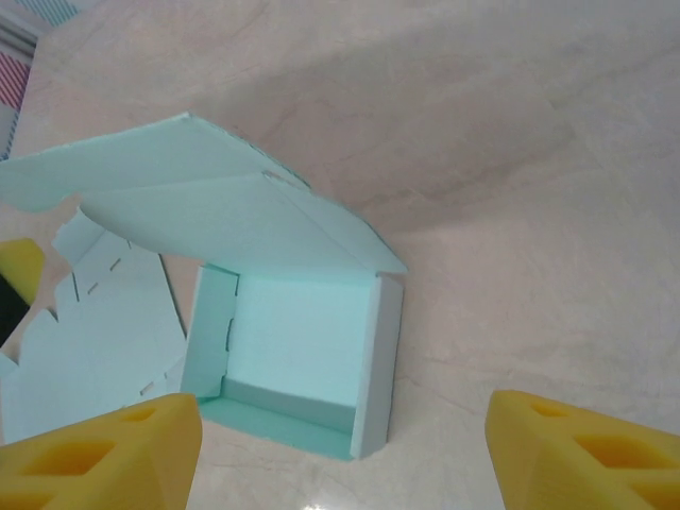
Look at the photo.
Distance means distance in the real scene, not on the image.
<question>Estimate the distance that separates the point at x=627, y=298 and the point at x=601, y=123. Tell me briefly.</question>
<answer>Approximately 0.097 metres.</answer>
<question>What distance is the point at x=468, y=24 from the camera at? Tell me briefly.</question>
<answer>Around 0.285 metres.</answer>
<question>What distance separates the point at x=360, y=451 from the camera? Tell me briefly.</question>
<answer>0.223 metres or so.</answer>
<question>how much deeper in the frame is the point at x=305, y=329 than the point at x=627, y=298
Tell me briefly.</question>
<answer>Approximately 0.096 metres.</answer>
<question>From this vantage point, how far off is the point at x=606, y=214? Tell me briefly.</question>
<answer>0.220 metres, roughly.</answer>
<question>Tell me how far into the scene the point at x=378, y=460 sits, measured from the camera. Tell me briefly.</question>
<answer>Around 0.258 metres.</answer>
